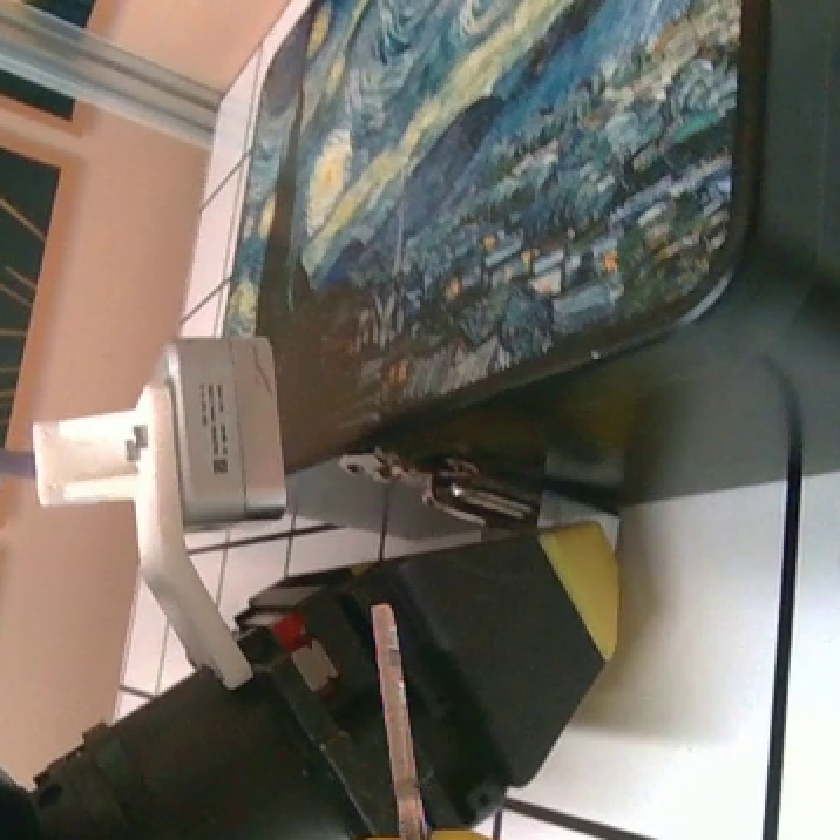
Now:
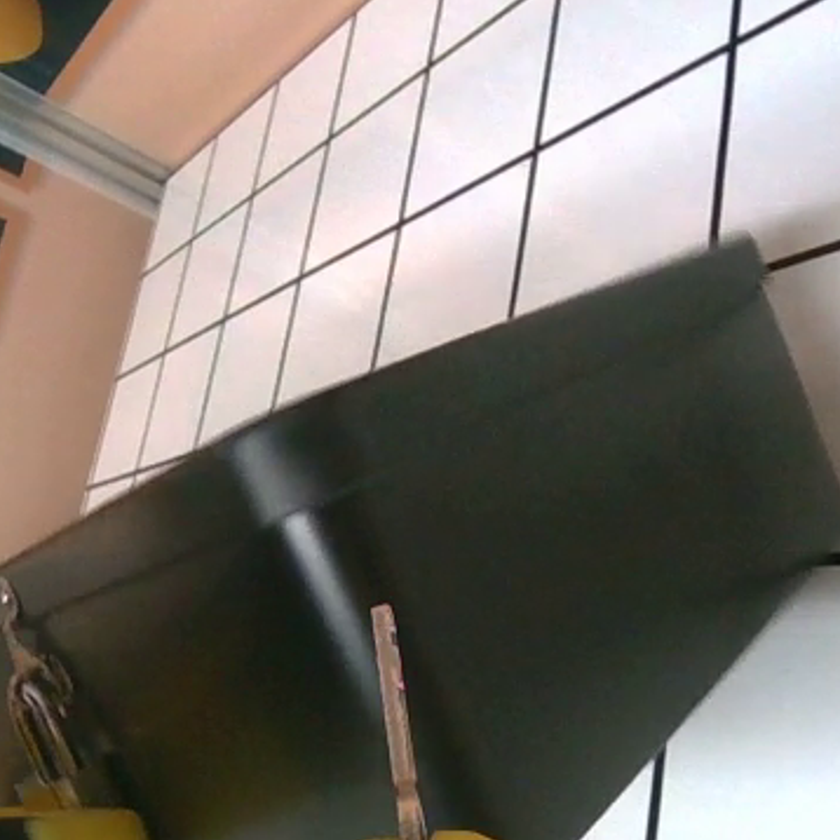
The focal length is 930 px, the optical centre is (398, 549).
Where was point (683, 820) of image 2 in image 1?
[819, 779]
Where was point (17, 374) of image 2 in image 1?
[85, 328]
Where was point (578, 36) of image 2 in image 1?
out of view
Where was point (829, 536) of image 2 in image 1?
out of view
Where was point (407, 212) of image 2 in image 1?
hidden
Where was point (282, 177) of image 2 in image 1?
hidden
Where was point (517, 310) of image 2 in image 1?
hidden
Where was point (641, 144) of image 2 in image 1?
out of view
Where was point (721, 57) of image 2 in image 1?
out of view
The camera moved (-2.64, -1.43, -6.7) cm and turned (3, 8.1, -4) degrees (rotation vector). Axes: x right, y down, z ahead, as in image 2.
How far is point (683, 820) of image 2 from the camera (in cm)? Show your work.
Same point in image 1: (819, 779)
Lens distortion: small
With the camera's turn undone = (819, 779) rotated by (-3, -8.1, 4) degrees = (656, 842)
Parallax in x = 656 - 683 = -27 px
Pixels from centre = 656 - 398 = 258 px
Depth = (focal length * move right - pixels from centre * move ahead) / parallax = (930 * (-2.64) - 258 * (-6.7)) / (-27) = (-2455.2 - (-1728.6)) / (-27) = -726.6 / (-27) = 26.9 cm
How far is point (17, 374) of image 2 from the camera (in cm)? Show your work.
Same point in image 1: (85, 328)
Lens distortion: small
With the camera's turn undone = (85, 328) rotated by (-3, -8.1, 4) degrees = (-49, 341)
Parallax in x = -49 - 17 = -66 px
Pixels from centre = -49 - 398 = -447 px
Depth = (focal length * move right - pixels from centre * move ahead) / parallax = (930 * (-2.64) - (-447) * (-6.7)) / (-66) = (-2455.2 - 2994.9) / (-66) = -5450.1 / (-66) = 82.6 cm
